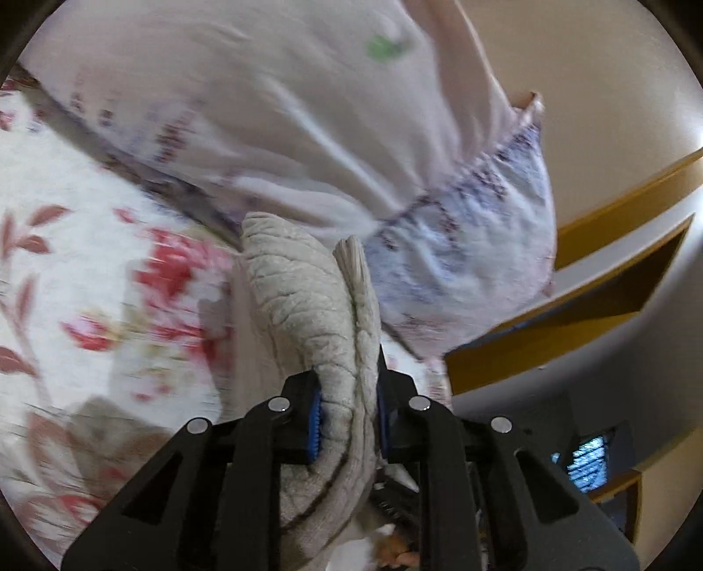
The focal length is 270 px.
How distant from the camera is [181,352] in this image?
154 millimetres

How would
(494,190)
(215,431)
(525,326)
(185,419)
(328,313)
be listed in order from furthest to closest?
(525,326) > (494,190) > (185,419) > (328,313) > (215,431)

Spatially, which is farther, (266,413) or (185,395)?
(185,395)

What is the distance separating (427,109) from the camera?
0.18 m

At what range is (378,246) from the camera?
34.9 cm

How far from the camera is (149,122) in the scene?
0.12m

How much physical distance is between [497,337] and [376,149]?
1861 millimetres

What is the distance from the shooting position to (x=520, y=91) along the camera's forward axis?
0.809ft

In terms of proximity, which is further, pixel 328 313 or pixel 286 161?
pixel 286 161

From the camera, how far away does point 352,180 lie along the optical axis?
223 millimetres

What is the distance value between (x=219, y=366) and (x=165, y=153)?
16.3 centimetres

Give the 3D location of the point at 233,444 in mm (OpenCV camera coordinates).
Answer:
(-33, 44, 62)

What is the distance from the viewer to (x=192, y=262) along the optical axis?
0.19 metres

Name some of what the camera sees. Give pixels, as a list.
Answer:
- bedsheet (88, 264)

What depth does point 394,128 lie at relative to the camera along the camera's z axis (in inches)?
7.38

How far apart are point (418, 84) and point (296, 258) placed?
16.9cm

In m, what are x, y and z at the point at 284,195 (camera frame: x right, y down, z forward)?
(-0.053, -0.075, 0.207)

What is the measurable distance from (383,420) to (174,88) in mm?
207
